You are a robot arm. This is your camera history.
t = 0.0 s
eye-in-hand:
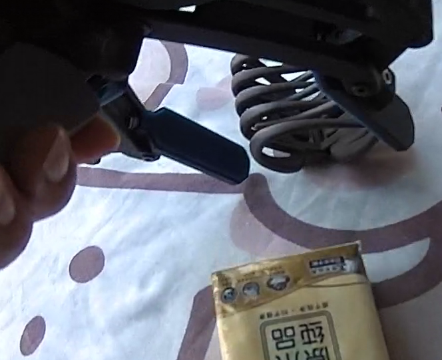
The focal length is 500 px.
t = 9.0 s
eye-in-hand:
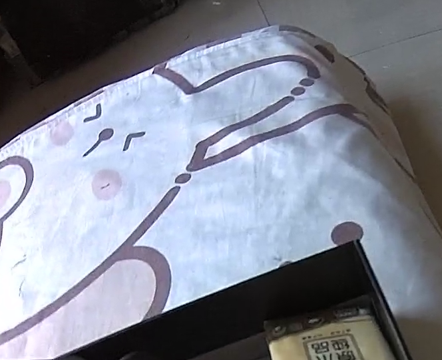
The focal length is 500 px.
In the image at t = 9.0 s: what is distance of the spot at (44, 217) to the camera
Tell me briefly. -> Its depth is about 17.9 inches.
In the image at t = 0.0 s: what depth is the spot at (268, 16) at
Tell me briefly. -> Maybe 5.1 inches.
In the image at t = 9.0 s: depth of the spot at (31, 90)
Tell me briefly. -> The camera is 47.2 inches from the spot at (31, 90).
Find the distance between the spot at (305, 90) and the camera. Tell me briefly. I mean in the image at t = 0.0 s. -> Close to 7.9 inches.
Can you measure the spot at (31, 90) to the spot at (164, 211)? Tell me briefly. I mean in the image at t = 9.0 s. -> Estimated: 38.1 inches.
